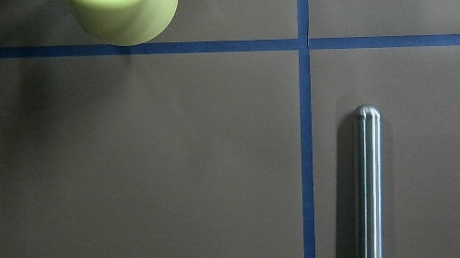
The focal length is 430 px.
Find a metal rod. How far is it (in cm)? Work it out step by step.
Location: (368, 139)
Endpoints: (357, 196), (382, 196)
Apparent size = 382 − 357 = 25 px
Real size ≈ 2.0 cm
Distance = focal length × real size / apparent size = 430 × 2.0 / 25 = 34.4 cm
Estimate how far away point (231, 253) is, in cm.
37.1
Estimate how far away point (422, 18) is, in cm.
36.9
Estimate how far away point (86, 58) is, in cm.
37.9
